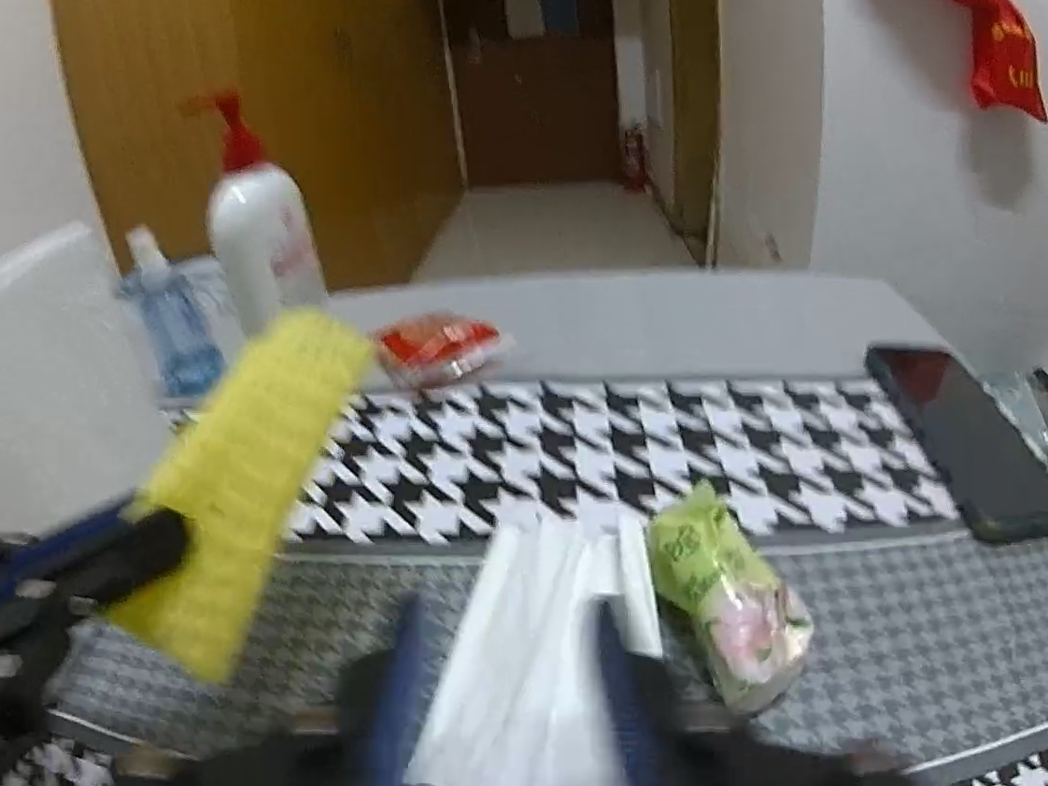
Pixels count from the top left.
(1) Suppose this picture is shown in a mirrored, selfie-style preview. Does the black phone appear on the right or left side of the small red packet at x=424, y=350? Format: JSON
Solution: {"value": "left"}
(2) To push the yellow waffle sponge closer to the black phone, which way in the camera image should the gripper shove it, right or left? Format: JSON
Solution: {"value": "right"}
(3) Is the pixel column number of the yellow waffle sponge higher than that of the image's centre column? Format: JSON
Solution: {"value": "no"}
(4) Ranking the objects by how close they appear to the image's bottom edge, closest first, does the yellow waffle sponge rank above the small red packet at x=424, y=350? Format: JSON
Solution: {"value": "yes"}
